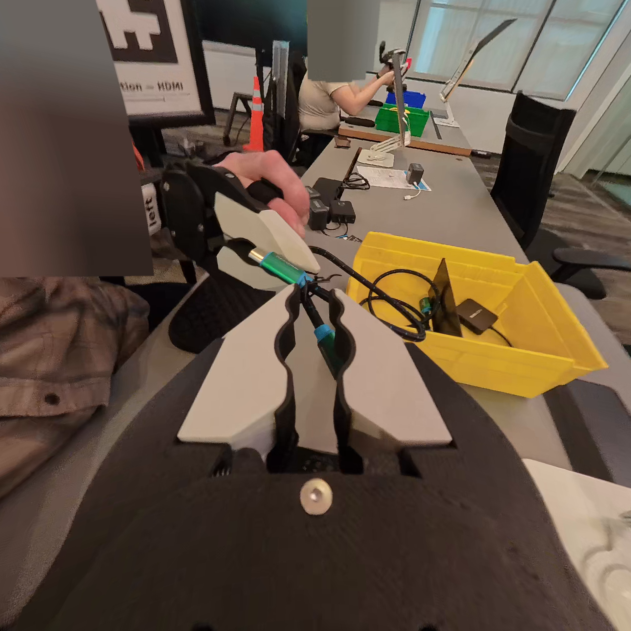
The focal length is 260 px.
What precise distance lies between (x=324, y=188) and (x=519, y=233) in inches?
30.74

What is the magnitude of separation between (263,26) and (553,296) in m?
3.810

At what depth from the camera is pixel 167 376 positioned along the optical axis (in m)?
0.345

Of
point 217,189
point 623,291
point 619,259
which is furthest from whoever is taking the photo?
point 623,291

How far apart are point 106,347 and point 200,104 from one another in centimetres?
49.9

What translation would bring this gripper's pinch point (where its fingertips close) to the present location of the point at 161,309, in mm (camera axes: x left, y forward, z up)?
(271, 314, -4)

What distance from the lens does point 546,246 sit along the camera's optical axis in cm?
127.9

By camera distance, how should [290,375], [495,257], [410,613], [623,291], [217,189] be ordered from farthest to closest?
[623,291] > [495,257] > [217,189] > [290,375] > [410,613]

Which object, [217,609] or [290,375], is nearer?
[217,609]

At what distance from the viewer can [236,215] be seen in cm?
19.0

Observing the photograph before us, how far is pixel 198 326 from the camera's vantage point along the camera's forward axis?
15.21 inches

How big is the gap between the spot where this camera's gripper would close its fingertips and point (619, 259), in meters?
1.316

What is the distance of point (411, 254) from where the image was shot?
462 mm

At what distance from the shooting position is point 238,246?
0.692ft

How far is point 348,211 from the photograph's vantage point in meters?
0.801

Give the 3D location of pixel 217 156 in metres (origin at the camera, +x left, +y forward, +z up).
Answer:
(1.068, 2.892, 1.739)

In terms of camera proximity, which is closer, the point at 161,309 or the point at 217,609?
the point at 217,609

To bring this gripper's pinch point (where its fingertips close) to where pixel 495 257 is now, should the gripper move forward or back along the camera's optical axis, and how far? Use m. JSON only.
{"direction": "forward", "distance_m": 0.286}

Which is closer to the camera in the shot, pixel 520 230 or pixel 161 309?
pixel 161 309

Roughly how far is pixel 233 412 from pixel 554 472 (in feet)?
1.349

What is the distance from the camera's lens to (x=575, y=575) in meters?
0.044

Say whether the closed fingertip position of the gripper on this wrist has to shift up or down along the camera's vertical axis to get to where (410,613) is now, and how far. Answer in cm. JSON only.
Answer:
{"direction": "down", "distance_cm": 5.7}

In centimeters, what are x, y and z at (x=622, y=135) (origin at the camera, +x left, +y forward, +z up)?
(-400.7, 345.4, 234.3)

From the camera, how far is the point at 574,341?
332 millimetres

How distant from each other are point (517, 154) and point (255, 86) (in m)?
3.034

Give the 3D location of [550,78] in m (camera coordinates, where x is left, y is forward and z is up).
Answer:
(-3.146, 3.537, 3.164)

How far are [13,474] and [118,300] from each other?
0.947ft
